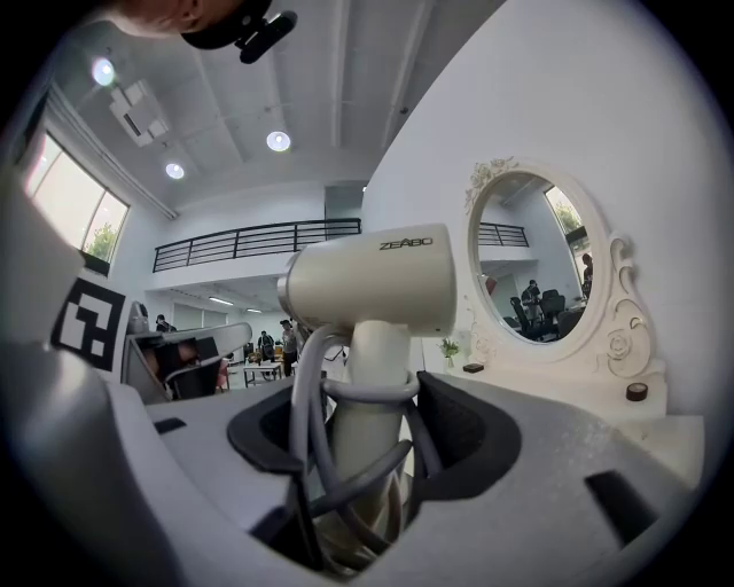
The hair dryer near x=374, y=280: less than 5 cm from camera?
nope

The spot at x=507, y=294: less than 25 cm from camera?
nope

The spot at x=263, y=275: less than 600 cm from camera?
yep

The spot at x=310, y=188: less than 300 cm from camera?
nope

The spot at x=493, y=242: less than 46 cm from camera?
nope

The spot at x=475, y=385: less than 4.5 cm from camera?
nope

